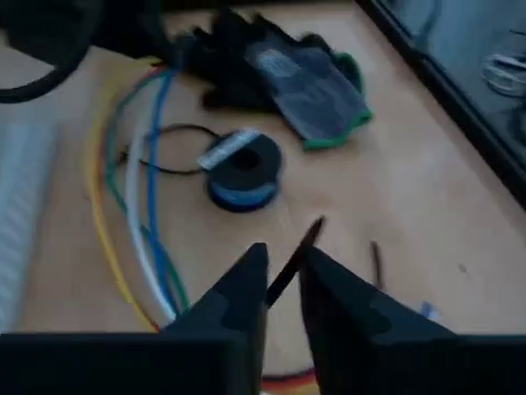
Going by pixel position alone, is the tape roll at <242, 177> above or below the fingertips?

Above.

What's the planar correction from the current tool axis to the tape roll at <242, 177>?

0.017 metres to the left, then 0.033 metres down.

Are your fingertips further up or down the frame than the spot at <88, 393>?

Up.

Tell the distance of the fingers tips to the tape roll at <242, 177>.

Approximately 0.194 metres.

